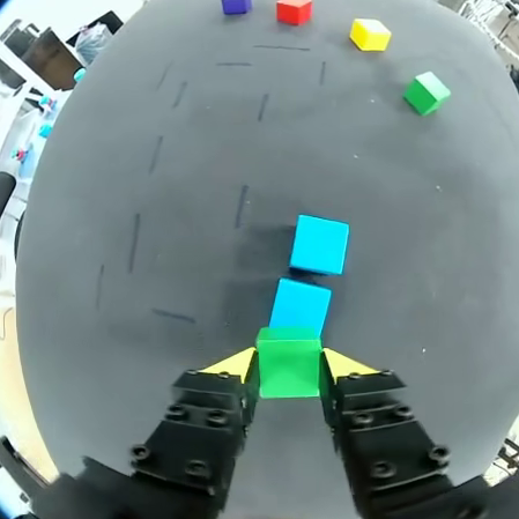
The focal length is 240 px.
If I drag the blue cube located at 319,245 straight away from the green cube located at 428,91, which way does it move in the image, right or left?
left
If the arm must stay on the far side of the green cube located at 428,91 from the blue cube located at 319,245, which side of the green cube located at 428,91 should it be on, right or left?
right
